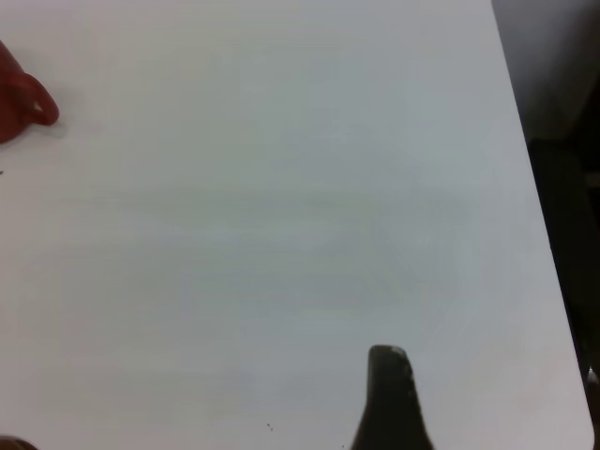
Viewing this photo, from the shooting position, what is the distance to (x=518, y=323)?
0.48 metres

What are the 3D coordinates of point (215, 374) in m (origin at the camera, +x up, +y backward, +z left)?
(-0.117, -0.461, 0.064)

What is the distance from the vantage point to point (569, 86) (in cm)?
119.0

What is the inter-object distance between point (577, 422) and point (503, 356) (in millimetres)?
70

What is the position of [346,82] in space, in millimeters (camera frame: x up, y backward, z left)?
(158, -613, -55)

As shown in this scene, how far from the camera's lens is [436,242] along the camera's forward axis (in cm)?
52.1

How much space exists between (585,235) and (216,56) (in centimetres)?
72.4

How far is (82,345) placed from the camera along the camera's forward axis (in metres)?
0.47

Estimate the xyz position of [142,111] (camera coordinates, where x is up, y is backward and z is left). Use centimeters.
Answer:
(12.3, -59.1, 15.8)

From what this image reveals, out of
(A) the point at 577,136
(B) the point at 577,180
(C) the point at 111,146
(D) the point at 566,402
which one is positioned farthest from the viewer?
(A) the point at 577,136

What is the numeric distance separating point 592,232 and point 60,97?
87.4 cm

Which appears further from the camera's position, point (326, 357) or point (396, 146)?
point (396, 146)

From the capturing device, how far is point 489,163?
22.19 inches

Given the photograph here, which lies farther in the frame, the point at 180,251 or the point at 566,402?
the point at 180,251

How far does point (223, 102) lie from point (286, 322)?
25.1 cm

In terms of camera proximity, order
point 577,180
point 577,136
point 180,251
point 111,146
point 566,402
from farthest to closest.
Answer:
point 577,136, point 577,180, point 111,146, point 180,251, point 566,402

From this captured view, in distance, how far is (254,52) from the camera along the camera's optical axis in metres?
0.63

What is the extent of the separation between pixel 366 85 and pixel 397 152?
91mm

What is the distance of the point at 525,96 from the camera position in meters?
1.22

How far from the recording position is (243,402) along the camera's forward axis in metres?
0.45

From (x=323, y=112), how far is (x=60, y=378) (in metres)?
0.35

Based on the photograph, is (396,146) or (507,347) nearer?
(507,347)

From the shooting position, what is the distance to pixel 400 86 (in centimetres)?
61.1
